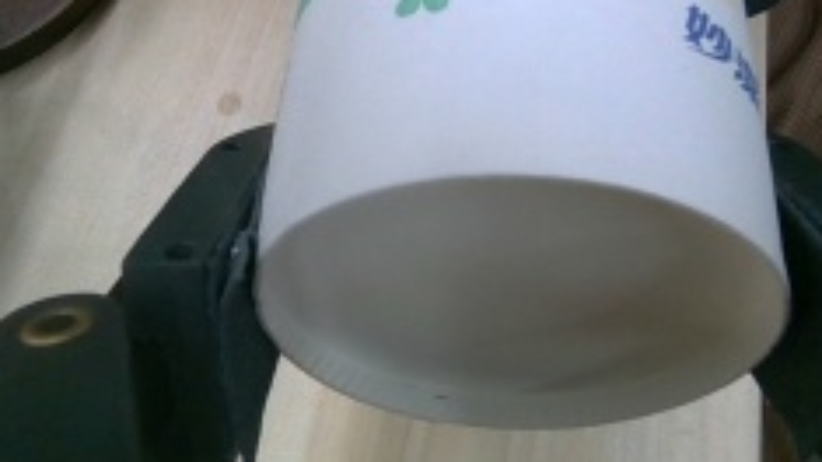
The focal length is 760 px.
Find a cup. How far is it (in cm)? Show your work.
Position in the image: (522, 278)
Edges: (292, 68), (750, 68)
Span in the image = 750 - 292 = 458 px
Actual span ≈ 4.6 cm
Depth = focal length · actual span / span in the image = 760 · 4.6 / 458 = 7.6 cm
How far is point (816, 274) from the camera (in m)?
0.074
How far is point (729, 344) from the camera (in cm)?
7.7
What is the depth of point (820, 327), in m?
0.073
